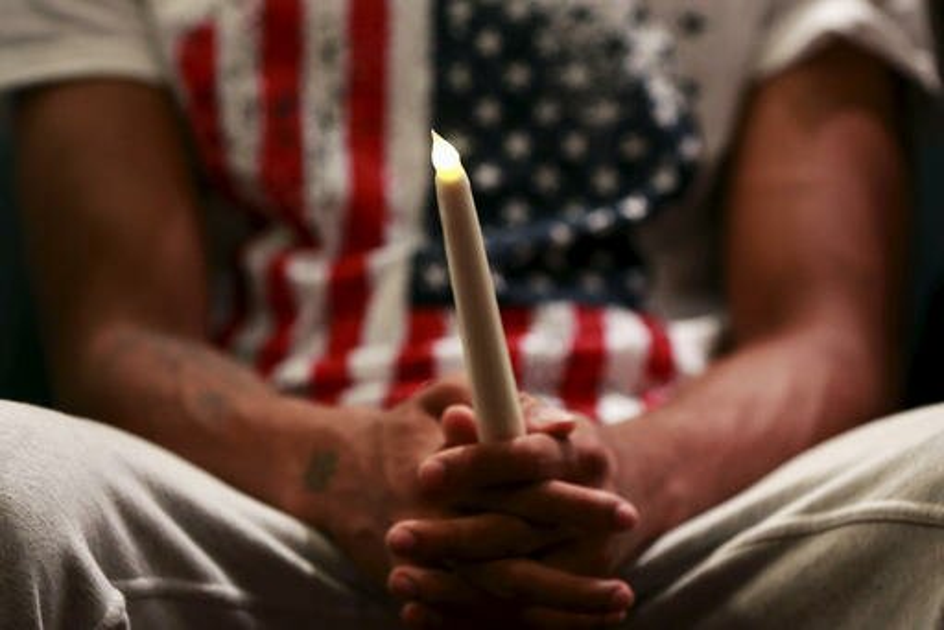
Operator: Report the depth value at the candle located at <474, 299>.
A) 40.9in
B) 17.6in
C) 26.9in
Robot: A) 40.9in
